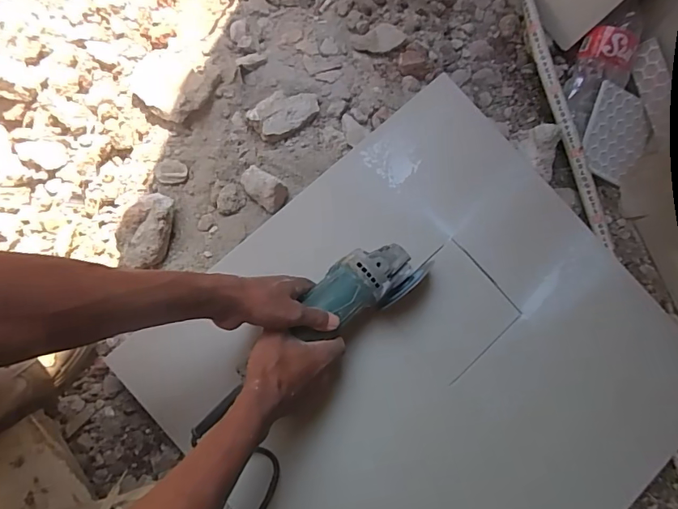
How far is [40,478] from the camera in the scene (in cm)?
54.1

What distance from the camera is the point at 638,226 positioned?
689mm

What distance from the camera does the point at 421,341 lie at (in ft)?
2.071

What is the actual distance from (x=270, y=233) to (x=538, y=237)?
0.371 meters

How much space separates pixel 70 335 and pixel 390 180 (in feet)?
1.408

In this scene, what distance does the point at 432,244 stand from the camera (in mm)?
630

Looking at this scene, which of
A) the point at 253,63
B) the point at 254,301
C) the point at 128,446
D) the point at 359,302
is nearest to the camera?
the point at 254,301

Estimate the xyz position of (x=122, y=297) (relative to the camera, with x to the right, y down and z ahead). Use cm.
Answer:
(-16.6, 3.3, 35.3)

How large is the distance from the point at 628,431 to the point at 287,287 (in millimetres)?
521

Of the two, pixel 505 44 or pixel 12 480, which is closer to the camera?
pixel 12 480

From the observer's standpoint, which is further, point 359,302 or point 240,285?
point 359,302

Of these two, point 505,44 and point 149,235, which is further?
point 505,44

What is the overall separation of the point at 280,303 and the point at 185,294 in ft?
0.313

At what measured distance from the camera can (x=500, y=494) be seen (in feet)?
2.014

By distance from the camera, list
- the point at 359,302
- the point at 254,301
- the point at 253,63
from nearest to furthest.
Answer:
the point at 254,301 → the point at 359,302 → the point at 253,63

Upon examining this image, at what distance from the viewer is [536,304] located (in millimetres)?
627

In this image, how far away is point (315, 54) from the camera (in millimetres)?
689

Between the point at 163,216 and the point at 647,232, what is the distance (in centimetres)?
69.0

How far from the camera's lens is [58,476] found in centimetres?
54.6

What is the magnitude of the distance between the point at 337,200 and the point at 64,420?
45.0 cm

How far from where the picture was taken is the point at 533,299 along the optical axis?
62.8cm

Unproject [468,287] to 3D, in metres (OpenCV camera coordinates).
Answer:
(0.176, 0.045, 0.625)

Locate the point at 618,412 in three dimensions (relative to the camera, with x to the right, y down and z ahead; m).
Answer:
(0.392, 0.222, 0.645)
